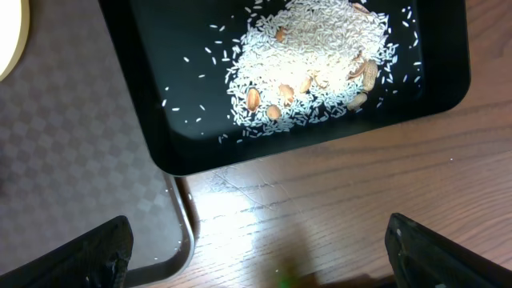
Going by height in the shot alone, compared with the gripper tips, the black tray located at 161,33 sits higher.
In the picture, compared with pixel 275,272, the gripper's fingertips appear higher.
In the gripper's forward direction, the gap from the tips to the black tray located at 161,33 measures 7.1 inches.
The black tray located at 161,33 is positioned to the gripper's left.
